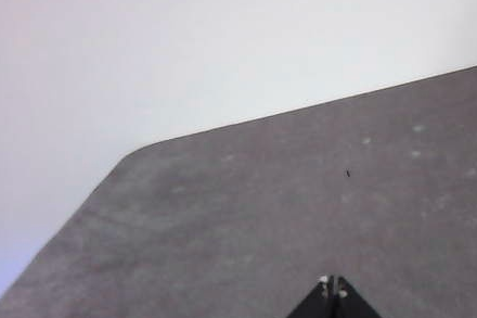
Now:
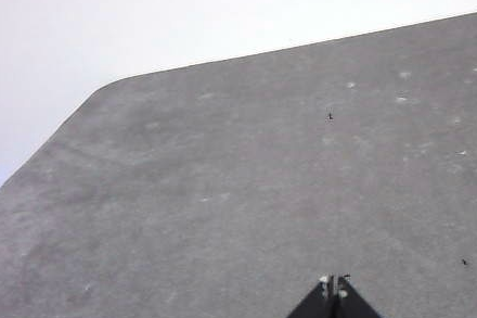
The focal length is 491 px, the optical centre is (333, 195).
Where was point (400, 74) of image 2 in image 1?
[414, 128]
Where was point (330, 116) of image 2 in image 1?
[347, 174]
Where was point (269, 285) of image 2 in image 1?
out of view
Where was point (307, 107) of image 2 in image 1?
[325, 166]
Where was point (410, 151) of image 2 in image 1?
[427, 206]
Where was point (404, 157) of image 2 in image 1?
[422, 212]
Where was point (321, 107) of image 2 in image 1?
[339, 165]
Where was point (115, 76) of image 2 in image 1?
[142, 143]
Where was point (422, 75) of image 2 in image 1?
[435, 129]
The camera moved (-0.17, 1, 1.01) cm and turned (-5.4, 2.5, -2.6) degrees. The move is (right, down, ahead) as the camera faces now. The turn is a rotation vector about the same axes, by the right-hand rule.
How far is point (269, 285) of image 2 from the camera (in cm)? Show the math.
In image 1: out of view, so can't triangulate
Depth by eye ≈ 31.8 cm
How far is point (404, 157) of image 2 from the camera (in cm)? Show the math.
In image 1: (422, 212)
Lens distortion: small
Without the rotation = (422, 212) rotated by (5.4, -2.5, 2.6) degrees = (400, 169)
Disparity in y = 169 − 157 = 12 px
Pixels from centre = 169 − 195 = -26 px
Depth = (focal length × move down − pixels from centre × move ahead) ÷ disparity = (491 × 1 − (-26) × 1.01) ÷ 12 = (491 − (-26.26)) ÷ 12 = 517.26 ÷ 12 = 43.1 cm
